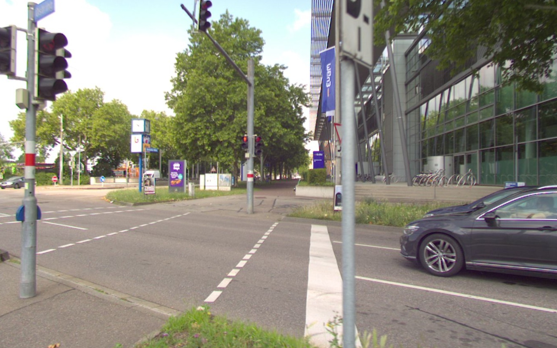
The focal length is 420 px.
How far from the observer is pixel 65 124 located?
229 feet

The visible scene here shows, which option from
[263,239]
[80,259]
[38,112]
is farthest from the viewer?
[38,112]

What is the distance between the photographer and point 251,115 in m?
37.5

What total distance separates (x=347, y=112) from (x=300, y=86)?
46.3 feet

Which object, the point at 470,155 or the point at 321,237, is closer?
the point at 321,237

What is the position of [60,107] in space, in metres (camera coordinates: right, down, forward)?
(-36.47, -10.85, 69.90)

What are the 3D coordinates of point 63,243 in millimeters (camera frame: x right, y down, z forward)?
(-5165, 1616, 10111)

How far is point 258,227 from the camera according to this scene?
13797 mm

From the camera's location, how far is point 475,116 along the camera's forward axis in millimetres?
34394

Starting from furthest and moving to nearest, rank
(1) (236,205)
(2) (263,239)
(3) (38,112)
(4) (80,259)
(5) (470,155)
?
(3) (38,112)
(5) (470,155)
(1) (236,205)
(2) (263,239)
(4) (80,259)

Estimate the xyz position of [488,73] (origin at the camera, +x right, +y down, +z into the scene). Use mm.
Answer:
(16060, -7450, 32052)

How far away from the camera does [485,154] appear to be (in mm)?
32502

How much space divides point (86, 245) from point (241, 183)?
88.2 ft

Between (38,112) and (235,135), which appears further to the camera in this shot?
(38,112)

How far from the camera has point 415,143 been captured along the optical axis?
51931 mm

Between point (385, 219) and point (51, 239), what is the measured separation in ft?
30.9

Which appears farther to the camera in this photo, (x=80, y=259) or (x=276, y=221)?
(x=276, y=221)

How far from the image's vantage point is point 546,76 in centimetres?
2414

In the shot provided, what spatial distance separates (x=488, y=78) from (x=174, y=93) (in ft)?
93.7

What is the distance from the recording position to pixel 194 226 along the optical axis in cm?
1399

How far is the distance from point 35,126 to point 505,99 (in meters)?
65.7

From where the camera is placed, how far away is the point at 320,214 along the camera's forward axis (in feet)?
56.5

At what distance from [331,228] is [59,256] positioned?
318 inches
